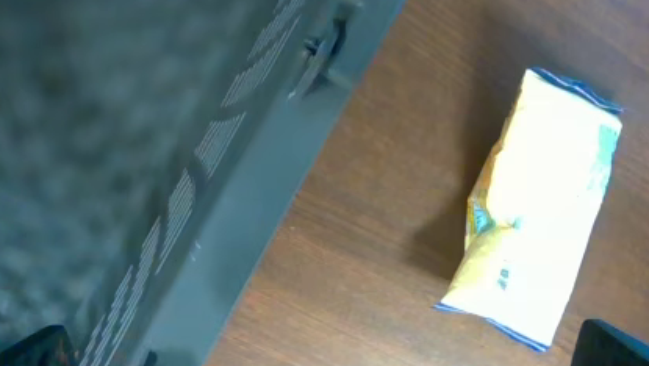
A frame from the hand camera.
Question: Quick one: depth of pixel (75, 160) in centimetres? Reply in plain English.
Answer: Its depth is about 36.0 cm.

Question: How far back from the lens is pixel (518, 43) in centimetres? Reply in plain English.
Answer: Around 44.1 cm.

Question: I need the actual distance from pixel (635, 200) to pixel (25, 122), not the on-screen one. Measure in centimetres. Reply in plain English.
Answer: Around 51.8 cm.

